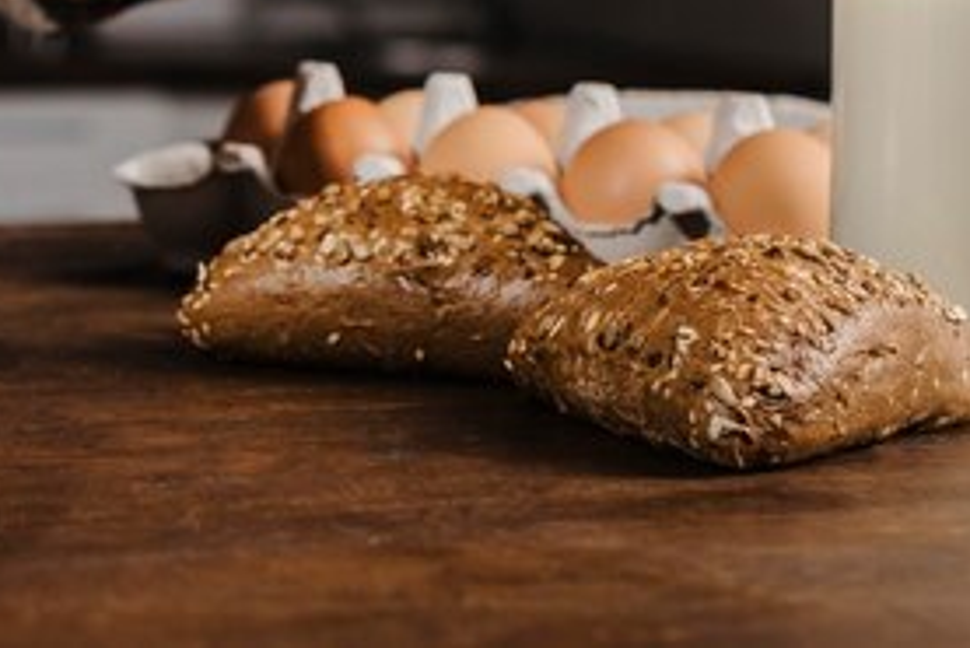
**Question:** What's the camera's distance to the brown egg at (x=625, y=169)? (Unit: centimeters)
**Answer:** 135.3 centimeters

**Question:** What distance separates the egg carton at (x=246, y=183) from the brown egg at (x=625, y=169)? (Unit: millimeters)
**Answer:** 122 millimeters

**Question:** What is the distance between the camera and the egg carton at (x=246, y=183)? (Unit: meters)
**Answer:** 1.387 meters

